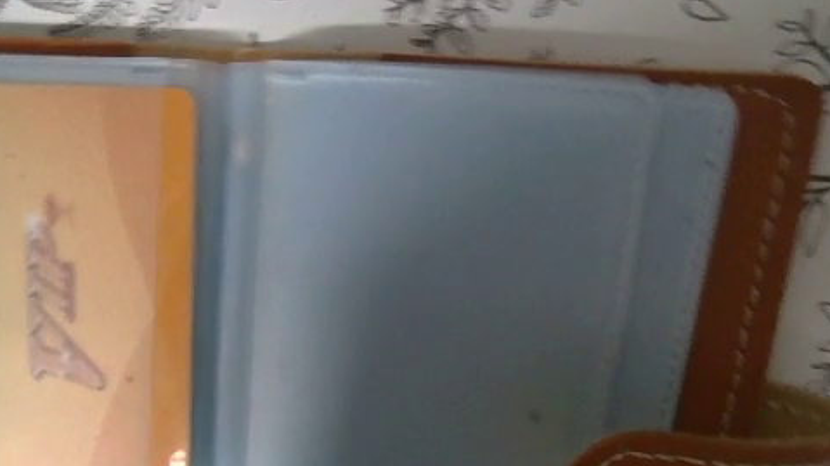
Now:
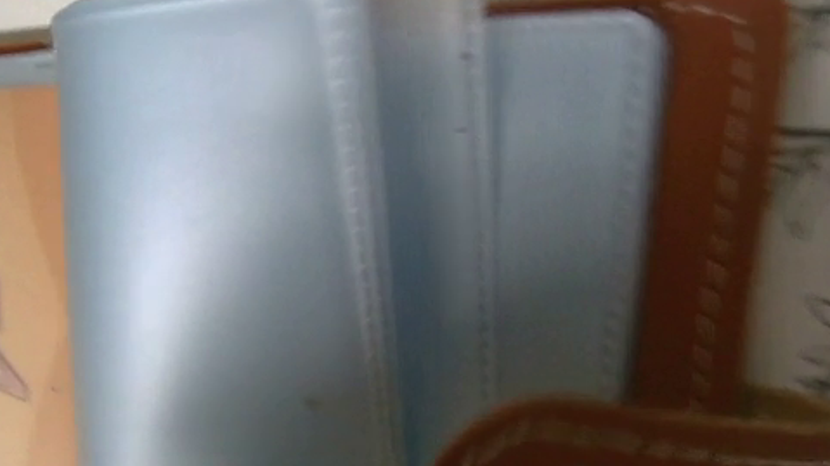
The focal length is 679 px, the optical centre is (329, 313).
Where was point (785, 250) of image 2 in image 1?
[801, 267]
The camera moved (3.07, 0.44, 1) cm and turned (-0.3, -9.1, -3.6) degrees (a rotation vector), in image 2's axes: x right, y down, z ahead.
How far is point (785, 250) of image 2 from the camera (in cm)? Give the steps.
In image 1: (801, 267)
Lens distortion: small
Without the rotation = (801, 267) rotated by (0.3, 9.1, 3.6) degrees = (985, 294)
Disparity in x = 985 - 785 = 200 px
Pixels from centre = 985 - 329 = 656 px
Depth = (focal length × move right - pixels from centre × move ahead) / disparity = (679 × 3.07 - 656 × 1) / 200 = (2084.53 - 656) / 200 = 1428.53 / 200 = 7.1 cm
